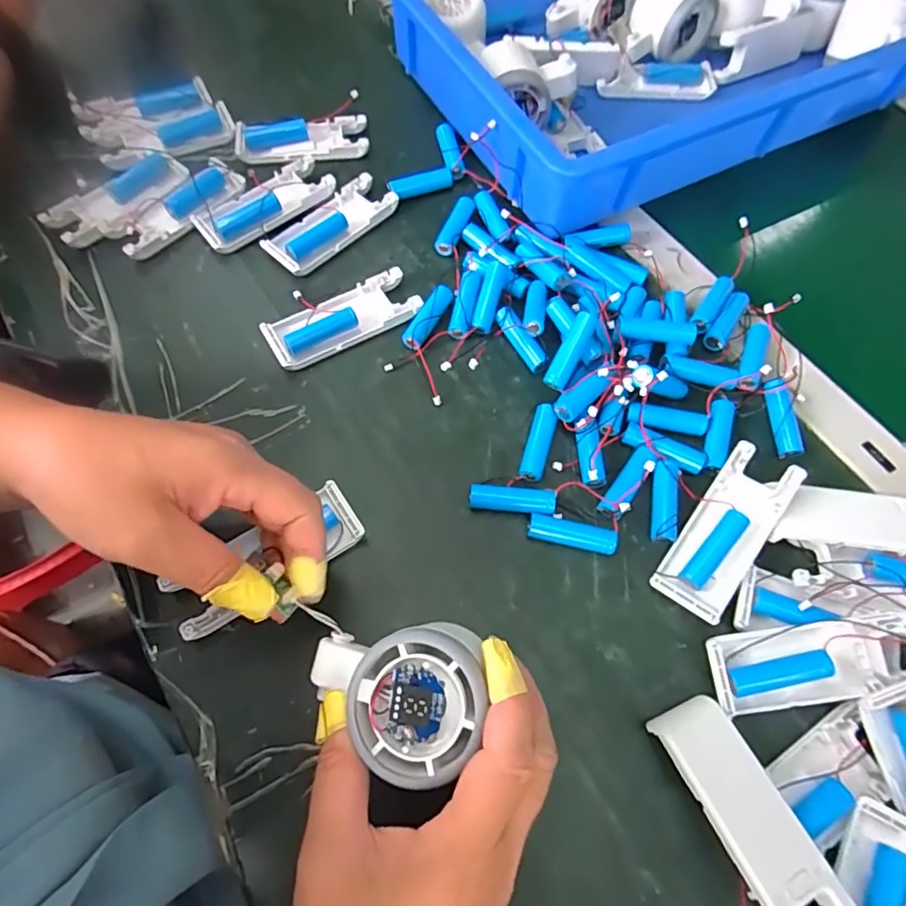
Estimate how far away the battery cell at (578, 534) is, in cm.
32.2
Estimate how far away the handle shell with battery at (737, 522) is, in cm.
31.4
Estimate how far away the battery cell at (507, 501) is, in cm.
32.8
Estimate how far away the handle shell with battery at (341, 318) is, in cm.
37.6
